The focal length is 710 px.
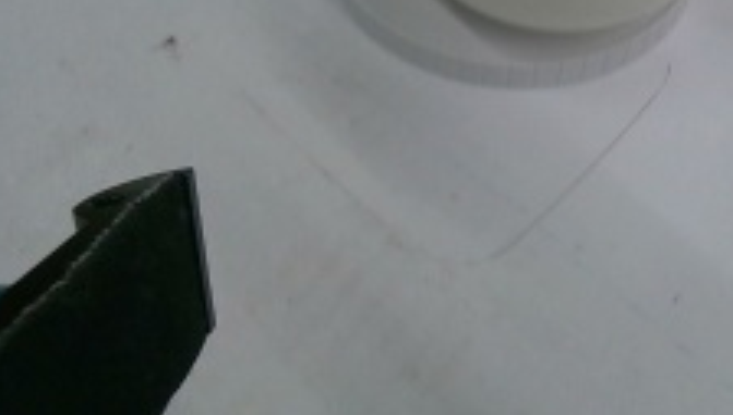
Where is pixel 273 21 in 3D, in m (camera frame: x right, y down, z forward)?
(-0.039, -0.080, 0.309)

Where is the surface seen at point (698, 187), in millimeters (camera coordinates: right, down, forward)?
(125, -7, 254)

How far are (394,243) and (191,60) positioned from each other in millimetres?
120

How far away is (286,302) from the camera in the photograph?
0.254 m

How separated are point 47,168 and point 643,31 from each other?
0.240 meters

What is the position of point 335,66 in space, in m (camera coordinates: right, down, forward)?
(-0.012, -0.058, 0.296)

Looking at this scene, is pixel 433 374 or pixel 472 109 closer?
pixel 433 374

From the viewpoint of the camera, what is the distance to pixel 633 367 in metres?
0.230

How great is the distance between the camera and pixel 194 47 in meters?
0.307

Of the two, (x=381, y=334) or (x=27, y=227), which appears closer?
(x=381, y=334)

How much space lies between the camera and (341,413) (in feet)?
0.774

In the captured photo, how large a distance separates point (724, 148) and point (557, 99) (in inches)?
2.68

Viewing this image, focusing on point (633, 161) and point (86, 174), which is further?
point (86, 174)

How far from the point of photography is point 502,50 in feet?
0.907

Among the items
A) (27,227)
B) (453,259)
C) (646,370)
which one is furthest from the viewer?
(27,227)

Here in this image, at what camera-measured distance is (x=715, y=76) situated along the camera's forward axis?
0.900 ft

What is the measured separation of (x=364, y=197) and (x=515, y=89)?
76 millimetres

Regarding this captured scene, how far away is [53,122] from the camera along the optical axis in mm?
298

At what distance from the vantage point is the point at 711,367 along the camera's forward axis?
22.7cm

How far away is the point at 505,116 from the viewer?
277 millimetres

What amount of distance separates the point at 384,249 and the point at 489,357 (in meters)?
0.053

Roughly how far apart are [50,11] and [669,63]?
266mm

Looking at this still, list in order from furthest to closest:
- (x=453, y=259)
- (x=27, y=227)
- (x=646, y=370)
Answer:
(x=27, y=227) → (x=453, y=259) → (x=646, y=370)
